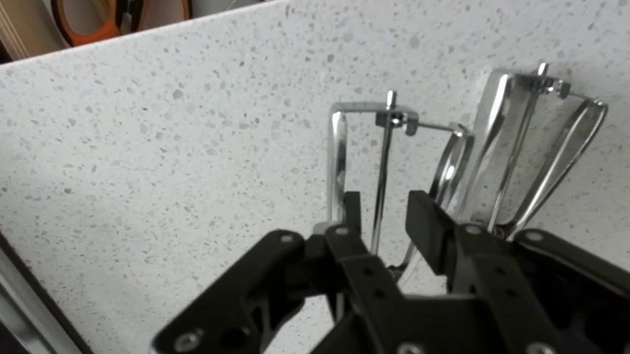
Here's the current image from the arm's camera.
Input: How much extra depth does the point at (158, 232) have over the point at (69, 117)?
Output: 0.034m.
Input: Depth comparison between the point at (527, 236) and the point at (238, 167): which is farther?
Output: I think the point at (238, 167).
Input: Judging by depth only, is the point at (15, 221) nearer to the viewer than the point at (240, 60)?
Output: no
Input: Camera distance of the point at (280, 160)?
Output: About 0.200m from the camera.
